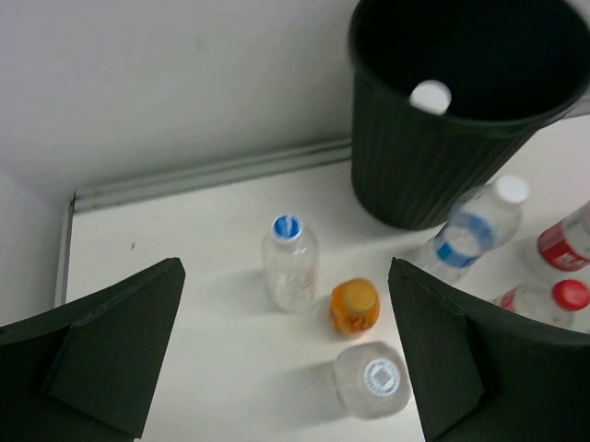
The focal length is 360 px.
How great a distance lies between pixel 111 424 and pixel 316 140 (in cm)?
61.4

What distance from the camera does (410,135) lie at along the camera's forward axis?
1.177ft

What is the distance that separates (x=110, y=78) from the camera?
486 millimetres

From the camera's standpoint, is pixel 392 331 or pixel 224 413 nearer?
pixel 224 413

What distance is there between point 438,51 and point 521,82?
0.373 feet

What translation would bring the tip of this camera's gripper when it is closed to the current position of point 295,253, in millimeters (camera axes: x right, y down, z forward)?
(4, 13, 208)

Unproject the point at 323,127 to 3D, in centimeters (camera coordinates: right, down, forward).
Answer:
(4.4, -16.7, 64.2)

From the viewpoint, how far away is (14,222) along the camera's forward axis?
0.600 m

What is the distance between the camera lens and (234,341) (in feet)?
1.621

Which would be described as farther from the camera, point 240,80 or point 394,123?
point 240,80

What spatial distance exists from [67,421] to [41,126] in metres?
0.590

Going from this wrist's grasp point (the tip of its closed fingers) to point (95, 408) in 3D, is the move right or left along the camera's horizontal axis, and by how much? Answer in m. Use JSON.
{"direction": "left", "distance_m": 0.043}

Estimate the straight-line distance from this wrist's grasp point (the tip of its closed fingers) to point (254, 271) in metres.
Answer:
0.398

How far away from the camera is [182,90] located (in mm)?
523

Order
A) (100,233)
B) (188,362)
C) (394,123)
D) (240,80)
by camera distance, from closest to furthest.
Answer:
(394,123) < (188,362) < (240,80) < (100,233)

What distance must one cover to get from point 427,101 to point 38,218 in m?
0.687

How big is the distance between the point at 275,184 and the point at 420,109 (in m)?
0.327

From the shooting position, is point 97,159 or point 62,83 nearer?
point 62,83

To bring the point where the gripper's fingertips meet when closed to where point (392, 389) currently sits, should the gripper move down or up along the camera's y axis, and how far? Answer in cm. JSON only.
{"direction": "down", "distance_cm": 11.6}

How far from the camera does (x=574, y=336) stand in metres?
0.065

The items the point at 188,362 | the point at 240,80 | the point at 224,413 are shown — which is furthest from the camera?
the point at 240,80

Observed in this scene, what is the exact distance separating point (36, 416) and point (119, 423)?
3.4 centimetres

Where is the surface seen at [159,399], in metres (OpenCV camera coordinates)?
(-0.181, 0.231, 0.465)

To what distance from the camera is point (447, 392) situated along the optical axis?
91 millimetres

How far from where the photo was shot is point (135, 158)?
62.3 cm

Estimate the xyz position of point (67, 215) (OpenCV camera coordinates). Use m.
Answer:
(-0.398, -0.009, 0.618)

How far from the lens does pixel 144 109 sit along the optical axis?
53.7cm
